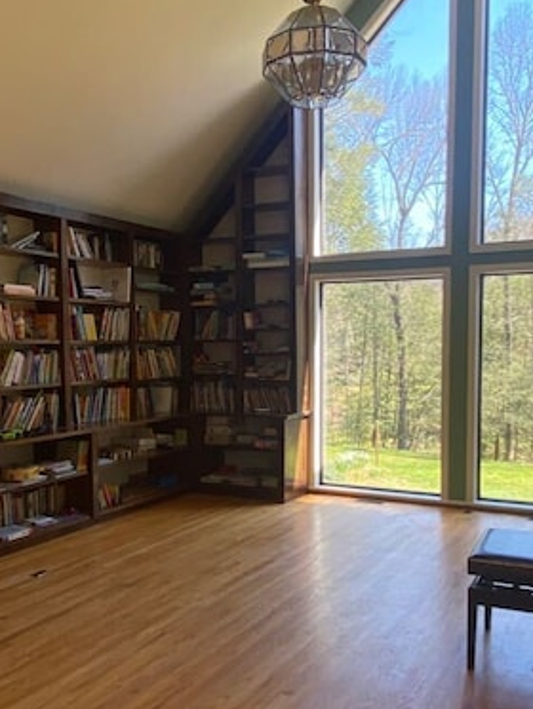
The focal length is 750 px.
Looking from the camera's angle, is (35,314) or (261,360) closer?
(35,314)

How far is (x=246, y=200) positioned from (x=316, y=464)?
2485 millimetres

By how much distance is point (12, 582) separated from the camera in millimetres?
4314

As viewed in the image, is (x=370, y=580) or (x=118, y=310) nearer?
(x=370, y=580)

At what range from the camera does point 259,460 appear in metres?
6.87

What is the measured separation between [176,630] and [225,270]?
391 centimetres

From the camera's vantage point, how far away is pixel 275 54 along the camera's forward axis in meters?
3.27

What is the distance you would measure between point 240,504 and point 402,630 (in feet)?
9.74

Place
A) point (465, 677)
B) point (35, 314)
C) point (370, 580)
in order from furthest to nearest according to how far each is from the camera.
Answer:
1. point (35, 314)
2. point (370, 580)
3. point (465, 677)

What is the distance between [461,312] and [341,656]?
3.62 m

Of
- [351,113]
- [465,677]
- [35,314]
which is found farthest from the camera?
[351,113]

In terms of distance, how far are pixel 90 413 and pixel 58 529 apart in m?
1.01

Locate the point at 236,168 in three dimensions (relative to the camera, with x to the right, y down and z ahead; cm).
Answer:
(-27, -164, 675)

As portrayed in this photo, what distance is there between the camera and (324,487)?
681 centimetres

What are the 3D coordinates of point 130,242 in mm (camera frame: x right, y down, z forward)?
(-1144, -925, 6328)

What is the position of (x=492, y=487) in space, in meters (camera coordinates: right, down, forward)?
(1.85, 1.11, 6.12)

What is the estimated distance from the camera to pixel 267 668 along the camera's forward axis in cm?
314

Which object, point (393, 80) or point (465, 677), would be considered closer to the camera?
point (465, 677)

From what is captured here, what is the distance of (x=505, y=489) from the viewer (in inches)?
239

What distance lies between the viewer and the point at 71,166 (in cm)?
550

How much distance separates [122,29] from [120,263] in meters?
2.01

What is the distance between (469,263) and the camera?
617cm

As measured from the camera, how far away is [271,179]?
6812mm
